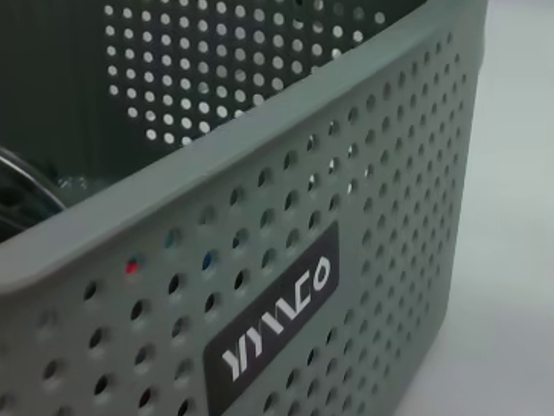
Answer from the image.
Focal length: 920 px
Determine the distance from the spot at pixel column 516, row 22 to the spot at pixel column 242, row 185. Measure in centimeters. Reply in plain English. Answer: Straight-line distance, the spot at pixel column 516, row 22 to the spot at pixel column 242, row 185: 63.6 cm.
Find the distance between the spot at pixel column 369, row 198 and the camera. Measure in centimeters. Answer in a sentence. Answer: The range from the camera to the spot at pixel column 369, row 198 is 25.4 cm.
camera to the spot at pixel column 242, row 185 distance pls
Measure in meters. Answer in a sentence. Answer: Along the camera's viewing axis, the spot at pixel column 242, row 185 is 0.191 m out.
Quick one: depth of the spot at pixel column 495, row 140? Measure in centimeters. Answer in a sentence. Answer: The distance between the lens and the spot at pixel column 495, row 140 is 55.8 cm.
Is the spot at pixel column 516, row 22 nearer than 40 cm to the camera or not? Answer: No
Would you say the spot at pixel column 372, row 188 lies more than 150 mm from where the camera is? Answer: Yes
